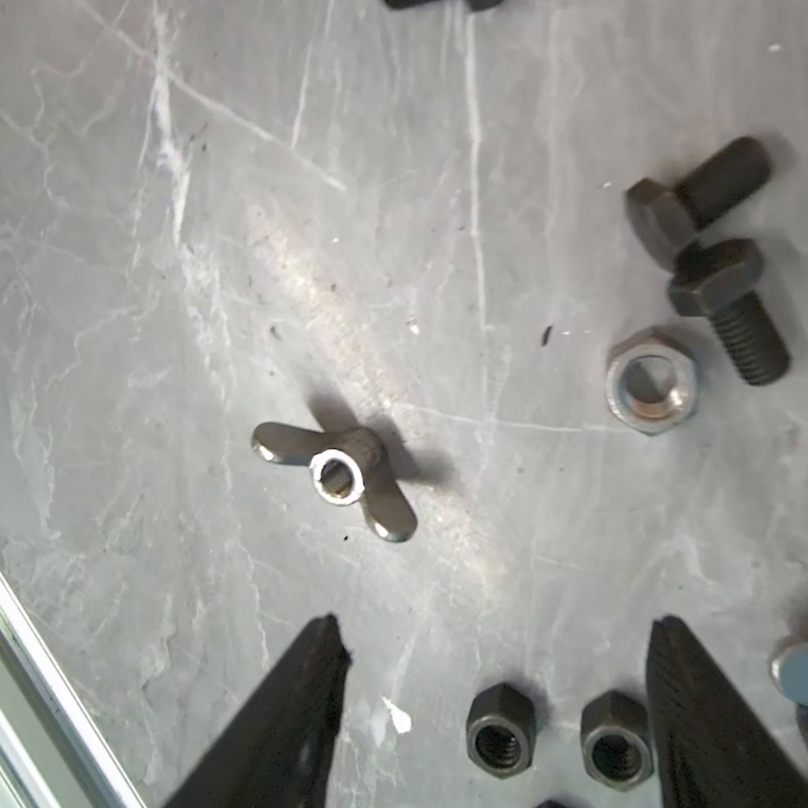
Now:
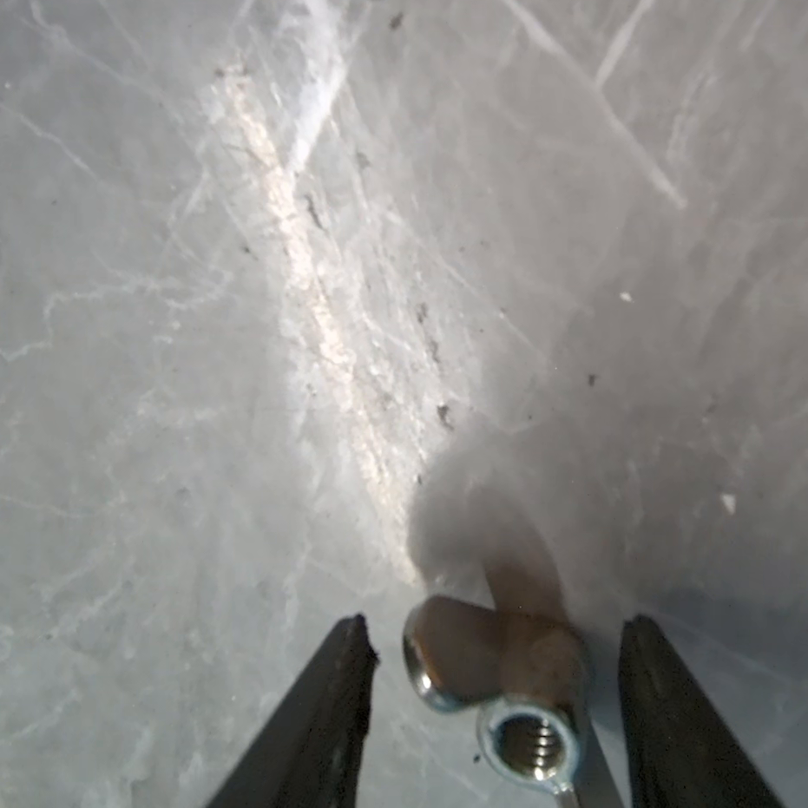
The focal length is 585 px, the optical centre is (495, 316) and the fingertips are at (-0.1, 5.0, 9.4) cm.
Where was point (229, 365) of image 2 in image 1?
[168, 342]
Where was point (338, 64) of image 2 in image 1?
[185, 174]
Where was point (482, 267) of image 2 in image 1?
[269, 249]
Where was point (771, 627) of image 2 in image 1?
[459, 392]
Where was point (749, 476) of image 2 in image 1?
[418, 312]
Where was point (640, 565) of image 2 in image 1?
[386, 380]
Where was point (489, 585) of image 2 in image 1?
[316, 420]
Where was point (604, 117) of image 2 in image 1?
[300, 161]
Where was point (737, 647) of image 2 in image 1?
[447, 411]
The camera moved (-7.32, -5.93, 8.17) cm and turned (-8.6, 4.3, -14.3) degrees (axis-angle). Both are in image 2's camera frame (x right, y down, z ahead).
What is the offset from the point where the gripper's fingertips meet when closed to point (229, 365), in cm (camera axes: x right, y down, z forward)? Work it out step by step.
Match in image 1: (168, 342)
Lens distortion: small
Without the rotation = (168, 342) rotated by (8.6, -4.3, 14.3) degrees = (118, 161)
Parallax in y = 161 - 365 = -204 px
Pixels from centre = 161 - 316 = -155 px
Depth = (focal length * move down - pixels from centre * move ahead) / parallax = (585 * (-5.93) - (-155) * 8.17) / (-204) = (-3469.05 - (-1266.35)) / (-204) = -2202.7 / (-204) = 10.8 cm
Right of the camera = (x - centre x) * depth / focal length = (229 - 495) * 10.8 / 585 = -4.9 cm
Down from the camera = (y - centre y) * depth / focal length = (365 - 316) * 10.8 / 585 = 0.9 cm
Offset = (right, down, depth) - fingertips = (-4.9, 0.9, 10.8) - (-0.1, 5.0, 9.4) = (-4.8, -4.1, 1.4) cm
Between the fingers? no
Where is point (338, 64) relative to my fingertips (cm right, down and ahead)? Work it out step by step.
Match in image 1: (185, 174)
Lens distortion: small
Without the rotation = (185, 174) rotated by (8.6, -4.3, 14.3) degrees = (167, -19)
Parallax in x = 167 - 338 = -171 px
Pixels from centre = 167 - 495 = -328 px
Depth = (focal length * move right - pixels from centre * move ahead) / parallax = (585 * (-7.32) - (-328) * 8.17) / (-171) = (-4282.2 - (-2679.76)) / (-171) = -1602.44 / (-171) = 9.4 cm
Right of the camera ~ -2.5 cm
Down from the camera ~ -3.8 cm
Offset = (right, down, depth) - fingertips = (-2.5, -3.8, 9.4) - (-0.1, 5.0, 9.4) = (-2.4, -8.8, 0.0) cm
Between the fingers? no
